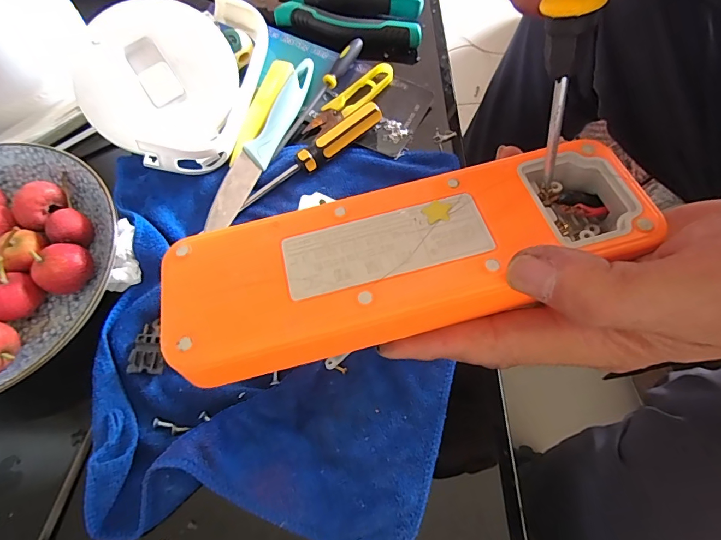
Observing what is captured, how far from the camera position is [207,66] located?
31.4 cm

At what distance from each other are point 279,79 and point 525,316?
289mm

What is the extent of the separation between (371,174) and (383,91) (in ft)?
0.274

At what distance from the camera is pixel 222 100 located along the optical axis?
31.2cm

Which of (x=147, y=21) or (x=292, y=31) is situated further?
(x=292, y=31)

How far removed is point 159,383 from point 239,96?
0.222m

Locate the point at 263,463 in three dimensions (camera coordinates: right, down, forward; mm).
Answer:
(-57, 113, 234)

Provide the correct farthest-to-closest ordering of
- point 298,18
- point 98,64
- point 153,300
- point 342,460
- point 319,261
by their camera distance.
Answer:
point 298,18 > point 98,64 > point 153,300 > point 342,460 > point 319,261

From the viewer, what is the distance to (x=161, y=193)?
0.302 meters

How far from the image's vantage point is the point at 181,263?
0.158m

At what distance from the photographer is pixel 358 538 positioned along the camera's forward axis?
21.9 centimetres

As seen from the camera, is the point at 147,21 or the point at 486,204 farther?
the point at 147,21

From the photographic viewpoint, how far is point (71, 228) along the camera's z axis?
0.266m

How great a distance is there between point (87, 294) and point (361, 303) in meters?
0.223

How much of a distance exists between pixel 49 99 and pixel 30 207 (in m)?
0.115

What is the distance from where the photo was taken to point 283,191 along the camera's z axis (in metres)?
0.308

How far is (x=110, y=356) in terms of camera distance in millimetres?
255

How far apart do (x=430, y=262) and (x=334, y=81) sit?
0.826ft

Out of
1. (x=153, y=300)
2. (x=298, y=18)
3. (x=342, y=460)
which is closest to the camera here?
(x=342, y=460)

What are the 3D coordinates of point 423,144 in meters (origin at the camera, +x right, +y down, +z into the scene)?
(0.051, -0.103, 0.328)

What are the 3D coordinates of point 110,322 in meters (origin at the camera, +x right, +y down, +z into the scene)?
(-0.165, 0.034, 0.264)

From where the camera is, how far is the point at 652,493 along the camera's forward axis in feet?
0.623
